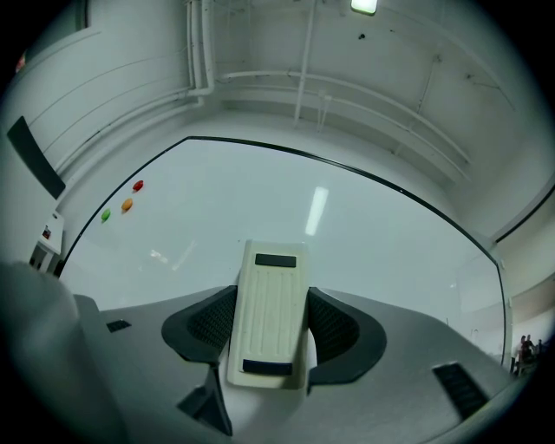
farther item, the cream rectangular plastic eraser at pixel (269, 295) vs the spot at pixel (219, 225):
the spot at pixel (219, 225)
spatial distance the cream rectangular plastic eraser at pixel (269, 295) to the spot at pixel (260, 133):
141 centimeters
distance camera to the spot at pixel (277, 133):
116 centimeters
more remote of the spot at pixel (284, 141) and the spot at pixel (244, 153):
the spot at pixel (284, 141)
